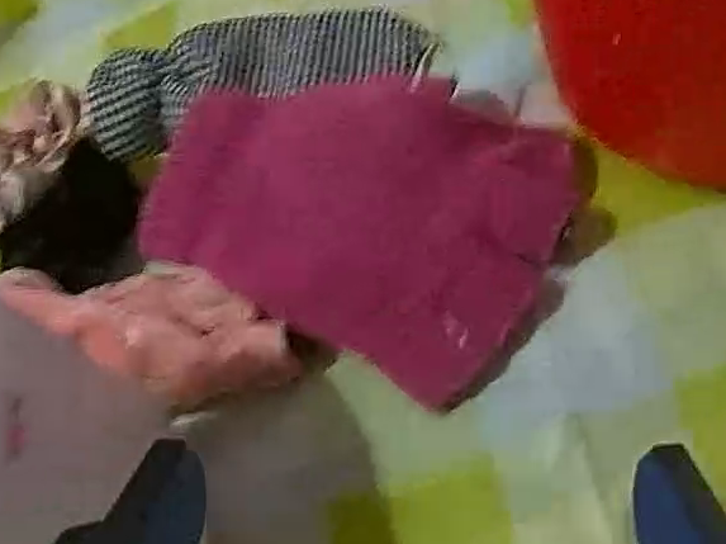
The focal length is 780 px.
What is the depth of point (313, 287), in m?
0.248
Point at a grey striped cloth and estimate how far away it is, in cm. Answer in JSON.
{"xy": [257, 65], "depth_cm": 32.1}
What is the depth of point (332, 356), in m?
0.261
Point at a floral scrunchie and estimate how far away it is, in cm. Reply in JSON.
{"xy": [4, 161], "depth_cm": 33.5}
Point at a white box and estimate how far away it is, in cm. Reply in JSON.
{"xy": [4, 457], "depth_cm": 15.9}
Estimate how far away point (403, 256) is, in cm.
24.5
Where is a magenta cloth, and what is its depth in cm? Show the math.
Position in the image: (371, 230)
Edges: (299, 335), (438, 77)
Size in pixels = sqrt((438 - 299)^2 + (335 - 77)^2) = 293 px
Actual size: about 10.0 cm
Distance from the camera = focal length * actual size / size in pixels = 780 * 10.0 / 293 = 26.6 cm
